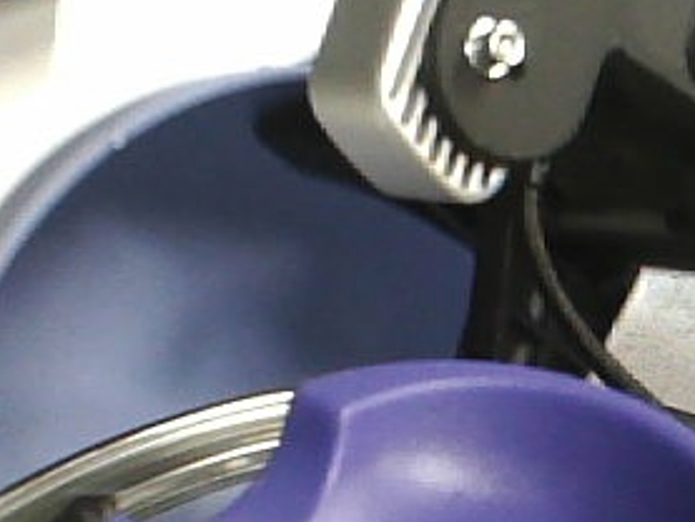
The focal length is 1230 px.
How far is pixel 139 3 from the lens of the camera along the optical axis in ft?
1.846

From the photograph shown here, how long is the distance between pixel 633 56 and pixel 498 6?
0.032 metres

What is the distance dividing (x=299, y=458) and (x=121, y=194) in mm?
175

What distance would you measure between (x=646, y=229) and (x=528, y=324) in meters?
0.028

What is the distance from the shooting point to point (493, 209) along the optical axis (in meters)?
0.227

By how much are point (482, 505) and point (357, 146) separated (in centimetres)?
7.1

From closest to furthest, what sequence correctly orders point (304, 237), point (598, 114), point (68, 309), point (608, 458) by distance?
point (608, 458) < point (598, 114) < point (68, 309) < point (304, 237)

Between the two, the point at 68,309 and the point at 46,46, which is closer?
the point at 68,309

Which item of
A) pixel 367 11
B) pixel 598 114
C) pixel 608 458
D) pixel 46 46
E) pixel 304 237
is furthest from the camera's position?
pixel 46 46

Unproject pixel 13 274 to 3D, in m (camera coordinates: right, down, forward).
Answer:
(-0.067, 0.003, 0.255)

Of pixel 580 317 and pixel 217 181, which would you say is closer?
pixel 580 317

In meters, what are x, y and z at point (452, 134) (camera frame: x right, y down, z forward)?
(0.014, -0.016, 0.160)

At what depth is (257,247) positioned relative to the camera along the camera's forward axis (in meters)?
0.314

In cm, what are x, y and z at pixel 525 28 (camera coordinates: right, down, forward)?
(2.3, -3.0, 15.9)

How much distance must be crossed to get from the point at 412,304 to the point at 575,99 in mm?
170

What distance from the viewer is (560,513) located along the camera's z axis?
0.104 m

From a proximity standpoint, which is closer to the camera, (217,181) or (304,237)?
(217,181)

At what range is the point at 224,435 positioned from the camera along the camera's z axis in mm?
180

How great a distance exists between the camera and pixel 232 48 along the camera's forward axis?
63.0 cm

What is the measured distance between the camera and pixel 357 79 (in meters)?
0.158

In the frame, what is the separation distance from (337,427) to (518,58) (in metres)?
0.069

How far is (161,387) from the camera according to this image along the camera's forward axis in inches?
12.17

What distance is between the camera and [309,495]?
4.03 inches
